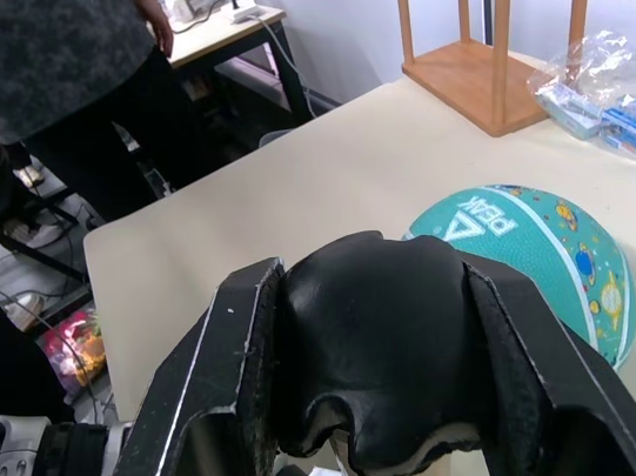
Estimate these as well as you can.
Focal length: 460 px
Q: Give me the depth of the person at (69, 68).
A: Maybe 810 millimetres.
